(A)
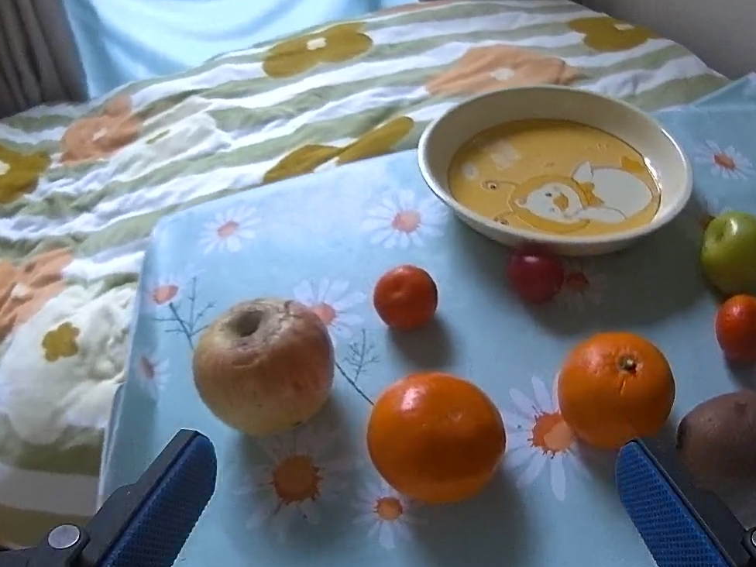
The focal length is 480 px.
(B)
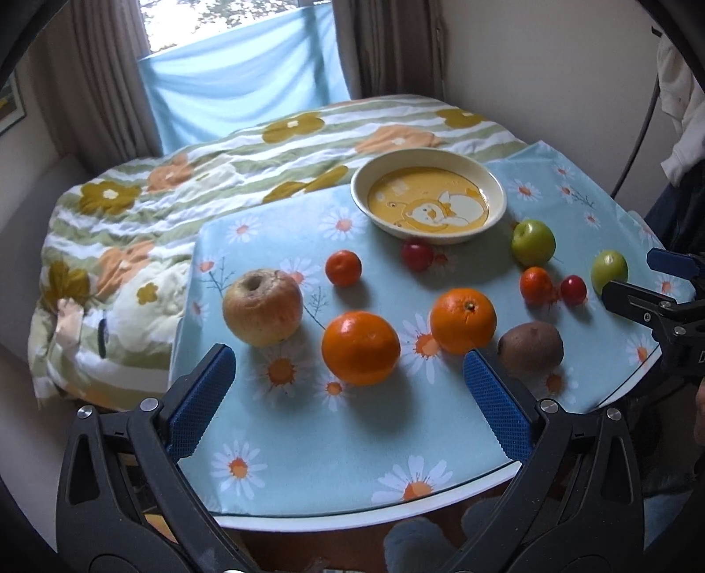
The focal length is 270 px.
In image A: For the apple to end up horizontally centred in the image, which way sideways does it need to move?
Left
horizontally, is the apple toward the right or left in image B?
Right
